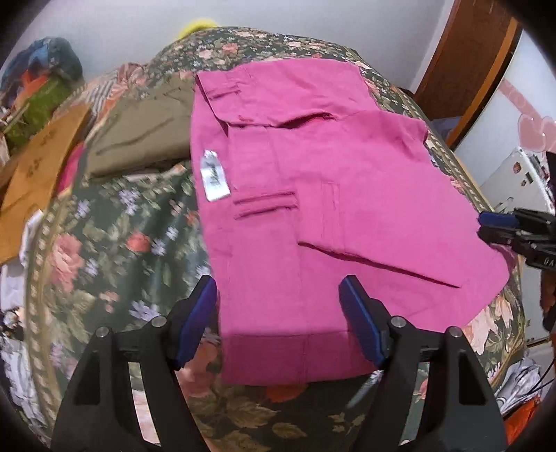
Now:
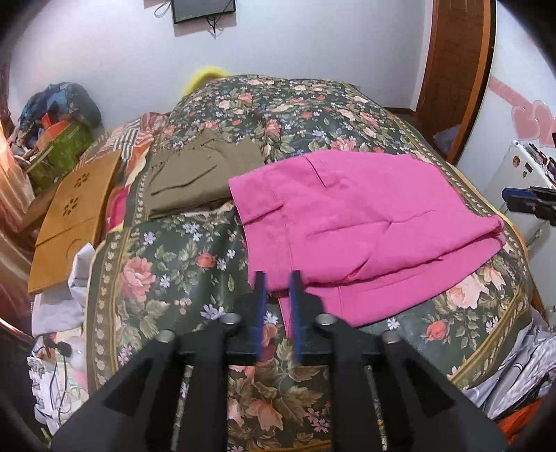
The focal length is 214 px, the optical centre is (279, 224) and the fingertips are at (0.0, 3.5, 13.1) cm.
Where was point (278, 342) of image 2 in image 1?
[216, 371]
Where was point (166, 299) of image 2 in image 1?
[91, 291]
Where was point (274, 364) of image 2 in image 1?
[210, 399]
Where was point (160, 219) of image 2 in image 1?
[100, 184]
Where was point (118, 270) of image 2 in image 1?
[48, 249]
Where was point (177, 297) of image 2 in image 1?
[102, 290]
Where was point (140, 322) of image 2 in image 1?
[68, 317]
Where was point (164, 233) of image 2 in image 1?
[99, 203]
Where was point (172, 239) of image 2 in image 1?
[105, 210]
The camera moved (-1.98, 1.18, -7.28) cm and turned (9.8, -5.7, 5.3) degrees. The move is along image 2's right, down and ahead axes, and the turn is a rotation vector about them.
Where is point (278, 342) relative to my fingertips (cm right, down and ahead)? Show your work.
Same point in image 1: (216, 371)
Lens distortion: too large to triangulate
Depth by eye ≈ 17.0 cm
Right of the camera ≈ -0.1 cm
Down from the camera ≈ 10.6 cm
Offset = (right, down, depth) − fingertips = (-0.1, 10.6, 17.0) − (0.0, 3.5, 13.1) = (-0.1, 7.1, 3.9) cm
Between the fingers? no
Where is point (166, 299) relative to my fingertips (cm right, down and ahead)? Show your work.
Same point in image 1: (91, 291)
Lens distortion: too large to triangulate
Depth by eye ≈ 20.0 cm
Right of the camera ≈ -12.4 cm
Down from the camera ≈ 8.3 cm
Offset = (right, down, depth) − fingertips = (-12.4, 8.3, 20.0) − (0.0, 3.5, 13.1) = (-12.4, 4.8, 6.9) cm
Between the fingers? no
